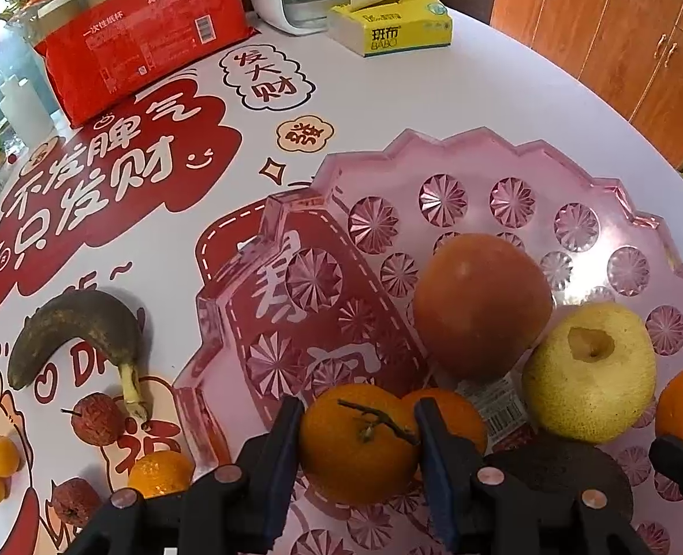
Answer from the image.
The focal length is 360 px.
| camera depth of the blackened banana near column 72, row 331 (centimeters) | 18 |
| the pink fruit tray near column 471, row 204 camera distance (centimeters) | 19 |
| the mandarin near column 160, row 473 camera distance (centimeters) | 13 |
| nearer of the point at column 306, row 317 and the point at column 140, row 151 | point at column 306, row 317 |
| the point at column 475, row 453 rearward offset from the point at column 192, row 515 (centimeters) | 2 |
